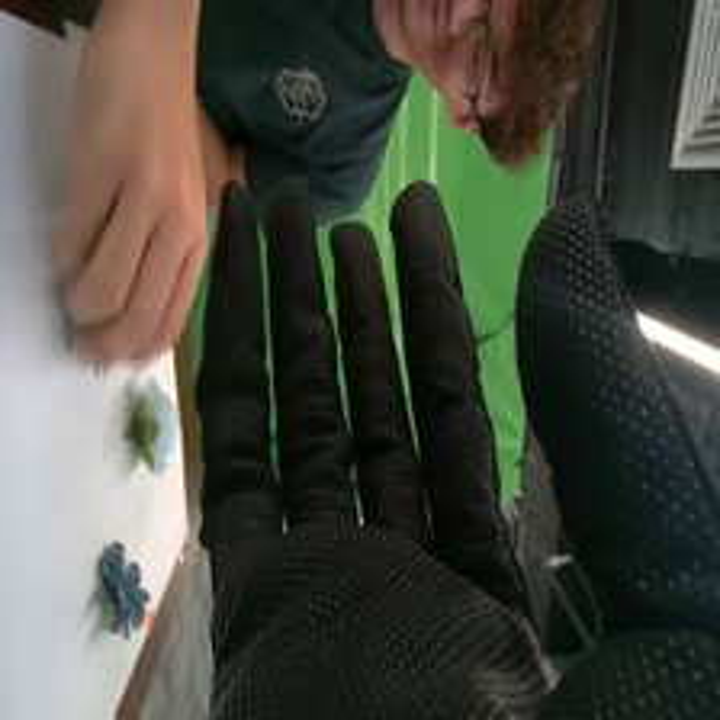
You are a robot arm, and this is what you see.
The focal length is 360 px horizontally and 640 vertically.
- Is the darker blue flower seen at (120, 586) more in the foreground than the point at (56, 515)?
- no
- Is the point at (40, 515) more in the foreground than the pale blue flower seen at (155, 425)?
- yes
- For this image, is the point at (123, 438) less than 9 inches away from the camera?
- no
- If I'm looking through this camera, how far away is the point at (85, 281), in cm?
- Roughly 23.1 centimeters from the viewpoint.
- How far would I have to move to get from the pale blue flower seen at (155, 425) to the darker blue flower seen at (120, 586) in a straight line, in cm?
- Best guess: 7.6 centimeters.
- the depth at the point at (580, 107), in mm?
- Somewhere near 2445 millimeters.
